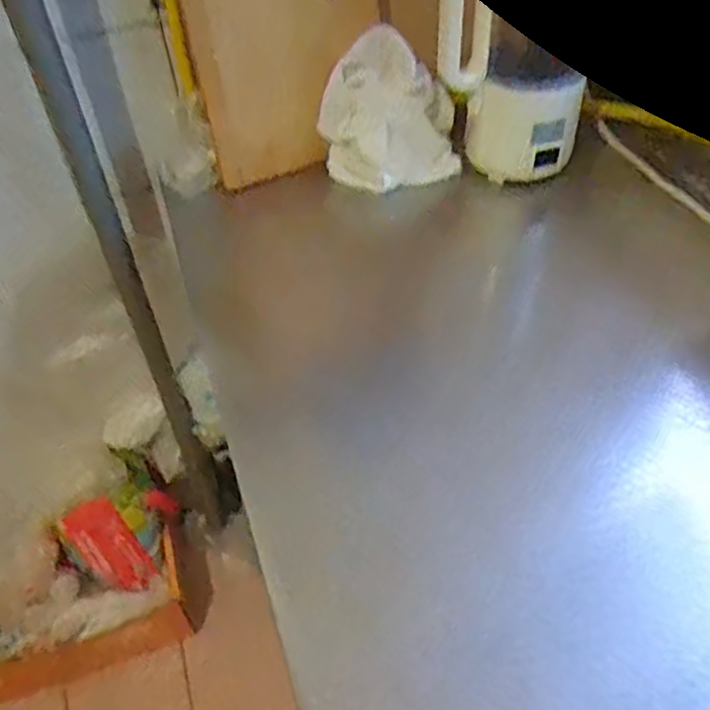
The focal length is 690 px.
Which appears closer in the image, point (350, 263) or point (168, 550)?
point (350, 263)

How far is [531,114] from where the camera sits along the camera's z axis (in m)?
0.736

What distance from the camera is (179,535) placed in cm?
118.0

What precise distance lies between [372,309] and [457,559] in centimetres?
46.1

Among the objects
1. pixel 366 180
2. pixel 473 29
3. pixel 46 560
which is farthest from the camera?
pixel 46 560

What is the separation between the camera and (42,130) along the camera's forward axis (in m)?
0.936

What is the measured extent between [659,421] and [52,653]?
0.975 meters

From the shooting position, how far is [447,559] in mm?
1184

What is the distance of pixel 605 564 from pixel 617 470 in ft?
0.478

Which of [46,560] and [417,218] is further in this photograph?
[46,560]

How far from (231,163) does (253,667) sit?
887 millimetres

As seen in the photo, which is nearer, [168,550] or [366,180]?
[366,180]

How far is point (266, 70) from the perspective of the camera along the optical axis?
77.5 cm

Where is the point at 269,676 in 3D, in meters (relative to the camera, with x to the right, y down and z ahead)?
(-0.152, 0.572, 1.233)

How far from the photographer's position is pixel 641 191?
82.4 cm

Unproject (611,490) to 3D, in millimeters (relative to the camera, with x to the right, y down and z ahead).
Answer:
(377, 199, 1021)

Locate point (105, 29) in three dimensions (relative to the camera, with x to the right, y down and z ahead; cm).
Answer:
(-27.3, -35.6, 75.9)

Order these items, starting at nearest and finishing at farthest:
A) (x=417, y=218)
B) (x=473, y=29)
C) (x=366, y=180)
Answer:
(x=473, y=29)
(x=366, y=180)
(x=417, y=218)

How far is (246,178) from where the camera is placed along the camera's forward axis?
2.706 feet

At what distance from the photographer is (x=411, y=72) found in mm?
787

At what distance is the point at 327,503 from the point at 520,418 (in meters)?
0.398

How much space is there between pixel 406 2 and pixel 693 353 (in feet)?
1.827

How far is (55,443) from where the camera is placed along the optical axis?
44.91 inches
